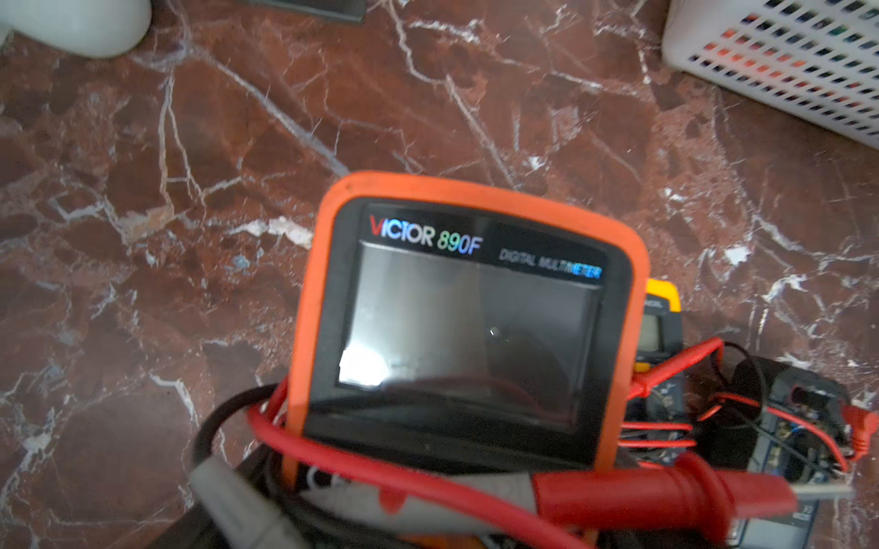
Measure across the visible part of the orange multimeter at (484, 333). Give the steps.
Actual span: about 7.5 cm
Opposite edges: (300, 297), (633, 362)
Apparent span = sqrt((633 - 300)^2 + (362 - 297)^2) = 339 px
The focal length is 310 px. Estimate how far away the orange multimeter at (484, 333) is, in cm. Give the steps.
Distance = focal length * actual span / apparent span = 310 * 7.5 / 339 = 6.9 cm
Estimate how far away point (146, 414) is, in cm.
18.9
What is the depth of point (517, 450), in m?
0.066
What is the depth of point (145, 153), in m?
0.207
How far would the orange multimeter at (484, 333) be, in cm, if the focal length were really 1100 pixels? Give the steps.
Distance = focal length * actual span / apparent span = 1100 * 7.5 / 339 = 24.3 cm
